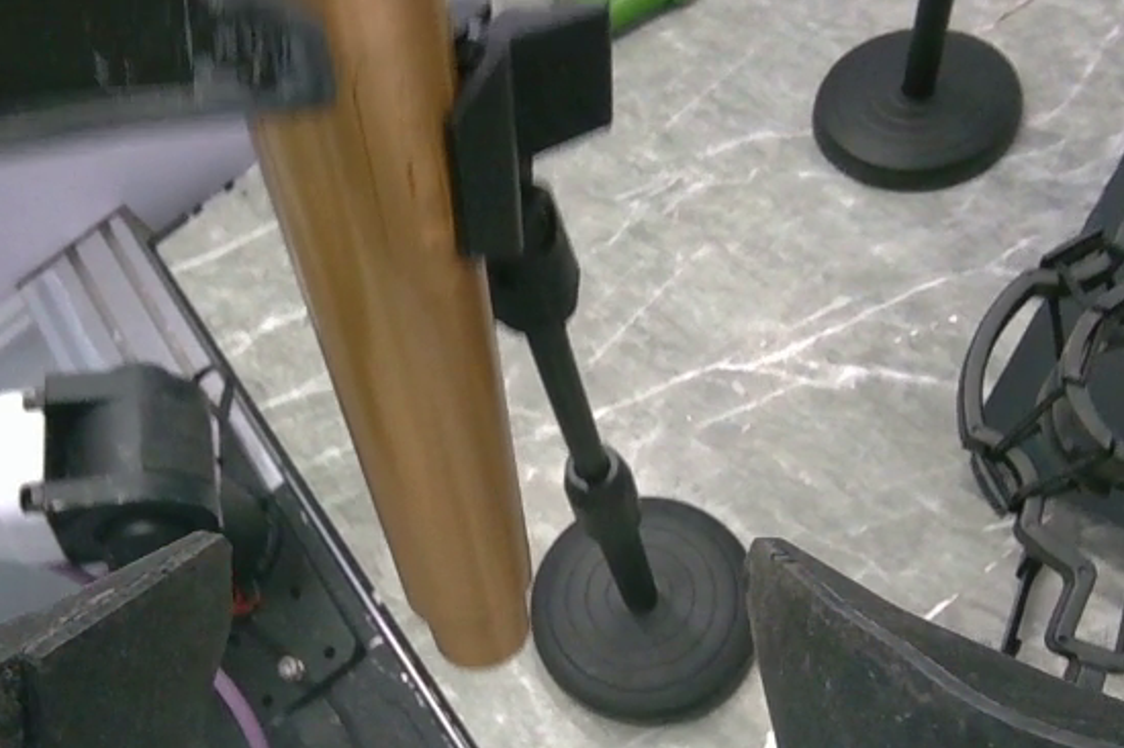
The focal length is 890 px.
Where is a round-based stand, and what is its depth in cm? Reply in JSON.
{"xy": [908, 144], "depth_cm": 48.3}
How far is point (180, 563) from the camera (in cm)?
12.8
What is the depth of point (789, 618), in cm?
12.4
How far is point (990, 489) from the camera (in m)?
0.23
